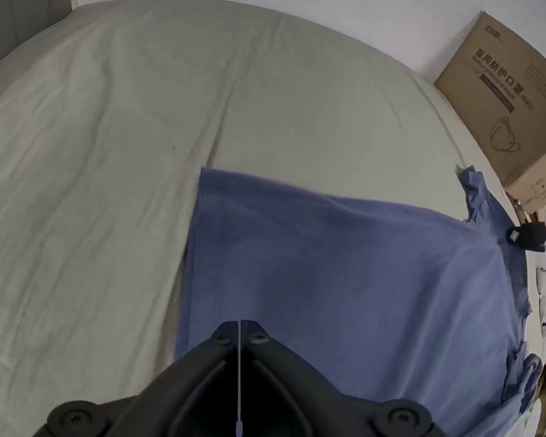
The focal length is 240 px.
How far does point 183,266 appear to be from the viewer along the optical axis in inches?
5.82

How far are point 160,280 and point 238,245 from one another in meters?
0.060

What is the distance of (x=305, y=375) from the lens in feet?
0.213

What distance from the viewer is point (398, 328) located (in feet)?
0.590

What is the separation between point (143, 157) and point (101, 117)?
80 mm

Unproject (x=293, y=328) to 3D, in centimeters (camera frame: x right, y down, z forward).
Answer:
(1.6, 7.6, 15.3)

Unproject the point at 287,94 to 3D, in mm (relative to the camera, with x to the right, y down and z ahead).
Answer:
(23, -163, 288)

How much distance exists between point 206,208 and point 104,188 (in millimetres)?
85

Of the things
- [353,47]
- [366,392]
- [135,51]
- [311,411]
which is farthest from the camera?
[353,47]

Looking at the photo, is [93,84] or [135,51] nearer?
[93,84]

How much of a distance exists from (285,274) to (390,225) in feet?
0.439

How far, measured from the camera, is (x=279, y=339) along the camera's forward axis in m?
0.146

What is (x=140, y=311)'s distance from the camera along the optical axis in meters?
0.125

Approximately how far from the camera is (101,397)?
0.090 meters

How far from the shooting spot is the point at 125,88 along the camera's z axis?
0.695ft

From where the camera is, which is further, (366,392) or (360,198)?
(360,198)

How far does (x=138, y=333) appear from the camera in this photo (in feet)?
0.387

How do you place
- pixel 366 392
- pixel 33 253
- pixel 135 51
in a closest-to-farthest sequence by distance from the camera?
pixel 33 253, pixel 366 392, pixel 135 51

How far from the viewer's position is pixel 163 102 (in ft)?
0.707

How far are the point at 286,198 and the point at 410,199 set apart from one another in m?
0.175

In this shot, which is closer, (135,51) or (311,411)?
(311,411)

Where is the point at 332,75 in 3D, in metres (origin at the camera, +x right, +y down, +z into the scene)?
(0.115, -0.257, 0.375)

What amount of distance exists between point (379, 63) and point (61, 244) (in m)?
0.810
